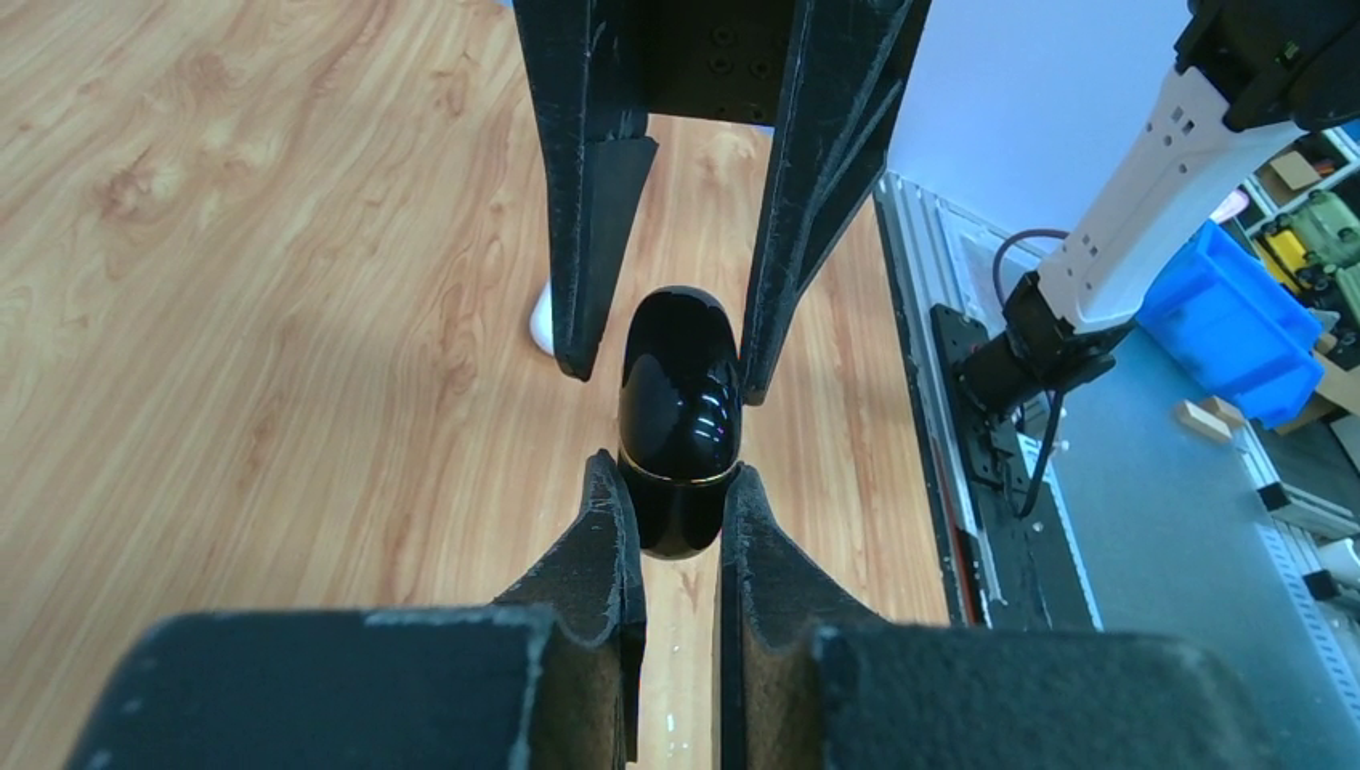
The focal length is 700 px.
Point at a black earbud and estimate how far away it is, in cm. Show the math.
Location: (682, 384)
Endpoints: (619, 422), (740, 422)
Apparent size = 740 - 619 = 121 px
Actual size ~ 2.3 cm
Distance = focal length * actual size / apparent size = 700 * 2.3 / 121 = 13.3 cm
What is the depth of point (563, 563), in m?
0.09
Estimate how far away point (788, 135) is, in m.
0.12
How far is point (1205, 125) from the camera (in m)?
0.38
